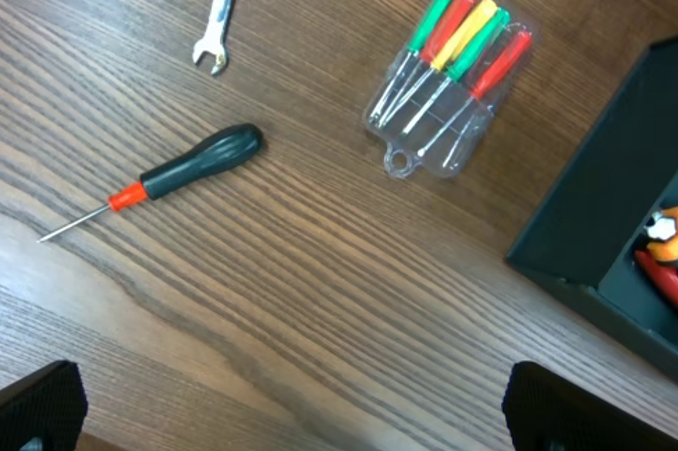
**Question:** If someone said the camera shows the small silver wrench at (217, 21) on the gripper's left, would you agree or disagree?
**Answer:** agree

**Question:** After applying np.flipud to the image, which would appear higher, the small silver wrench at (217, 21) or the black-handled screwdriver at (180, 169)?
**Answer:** the black-handled screwdriver

